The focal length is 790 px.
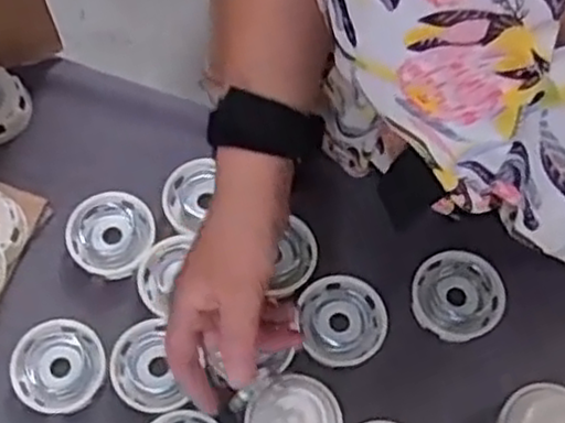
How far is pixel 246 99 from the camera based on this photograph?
406 millimetres

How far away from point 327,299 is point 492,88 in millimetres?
285

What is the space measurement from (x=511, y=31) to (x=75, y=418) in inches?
14.74

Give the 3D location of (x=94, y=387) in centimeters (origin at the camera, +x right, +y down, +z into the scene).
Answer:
(-12.5, 11.7, 51.2)

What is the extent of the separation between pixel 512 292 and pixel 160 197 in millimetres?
259

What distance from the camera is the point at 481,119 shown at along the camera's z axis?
0.289m

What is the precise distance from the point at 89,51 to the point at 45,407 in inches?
33.28

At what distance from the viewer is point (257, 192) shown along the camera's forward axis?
1.349 feet

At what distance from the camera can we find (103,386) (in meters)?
0.514

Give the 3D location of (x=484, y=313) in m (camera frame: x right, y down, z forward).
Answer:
(0.140, 0.071, 0.547)

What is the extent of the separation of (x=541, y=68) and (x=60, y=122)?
0.405 metres

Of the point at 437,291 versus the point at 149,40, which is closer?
the point at 437,291

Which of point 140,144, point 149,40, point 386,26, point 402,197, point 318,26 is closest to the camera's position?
point 386,26

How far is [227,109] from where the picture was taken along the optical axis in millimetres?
404

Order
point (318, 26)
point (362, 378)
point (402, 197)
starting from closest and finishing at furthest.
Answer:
1. point (318, 26)
2. point (402, 197)
3. point (362, 378)

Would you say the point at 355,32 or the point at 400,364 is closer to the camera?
the point at 355,32

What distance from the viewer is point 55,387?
506 mm

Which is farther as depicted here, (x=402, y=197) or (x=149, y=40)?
(x=149, y=40)

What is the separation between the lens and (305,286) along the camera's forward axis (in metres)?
0.542

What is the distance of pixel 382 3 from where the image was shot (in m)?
0.286

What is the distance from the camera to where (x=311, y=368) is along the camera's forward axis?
0.522 meters

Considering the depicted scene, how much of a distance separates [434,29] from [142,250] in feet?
1.050

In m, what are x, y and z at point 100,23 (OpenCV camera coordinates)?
(-0.289, -0.299, 1.251)
